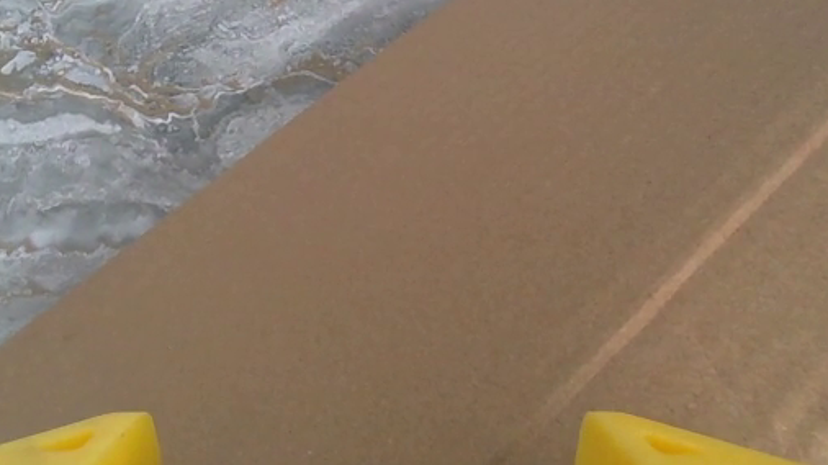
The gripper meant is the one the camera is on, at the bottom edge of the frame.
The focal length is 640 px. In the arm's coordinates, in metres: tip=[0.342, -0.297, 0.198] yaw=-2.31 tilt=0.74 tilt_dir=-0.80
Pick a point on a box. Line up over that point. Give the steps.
Box: at (588, 197)
Going straight down, the gripper lands at: (359, 438)
Error right in the picture ≈ 0.050 m
Error up in the picture ≈ 0.048 m
Picture right, in the arm's axes = (cos(yaw), sin(yaw)) = (cos(-2.31), sin(-2.31)) = (-0.674, -0.739)
Picture up, in the arm's axes = (-sin(yaw), cos(yaw)) = (0.739, -0.674)
Move = error right × picture right + error up × picture up = 0.050 × (-0.674, -0.739) + 0.048 × (0.739, -0.674) = (0.002, -0.069) m
New position = tip + move = (0.342, -0.297) + (0.002, -0.069) = (0.344, -0.366) m
Distance to move = √(0.002² + (-0.069)²) = 0.069 m
Already lined up (within 0.02 m)? 0.069 ≥ 0.02, so no
